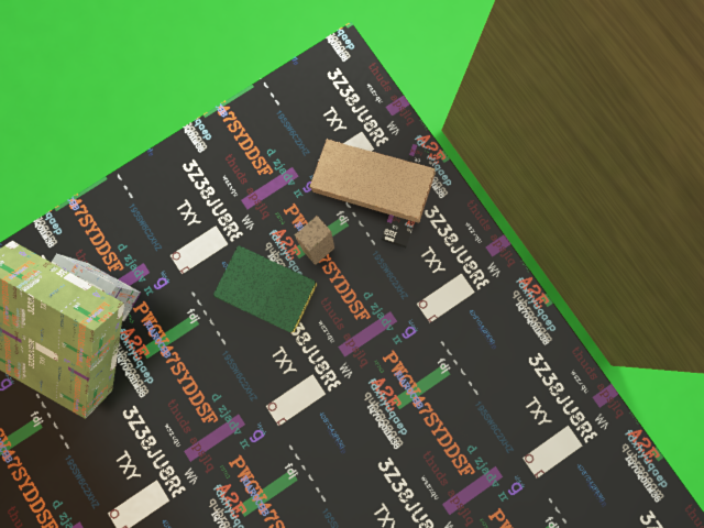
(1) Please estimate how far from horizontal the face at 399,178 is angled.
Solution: 8 deg
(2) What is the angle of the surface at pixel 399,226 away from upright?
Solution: 90 deg
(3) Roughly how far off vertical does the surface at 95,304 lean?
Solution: 45 deg
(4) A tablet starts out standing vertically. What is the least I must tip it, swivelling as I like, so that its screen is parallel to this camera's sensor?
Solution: 82 deg
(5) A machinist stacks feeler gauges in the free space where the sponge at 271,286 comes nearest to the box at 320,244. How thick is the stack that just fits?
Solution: 2 centimeters
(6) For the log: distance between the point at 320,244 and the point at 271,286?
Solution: 10 centimeters
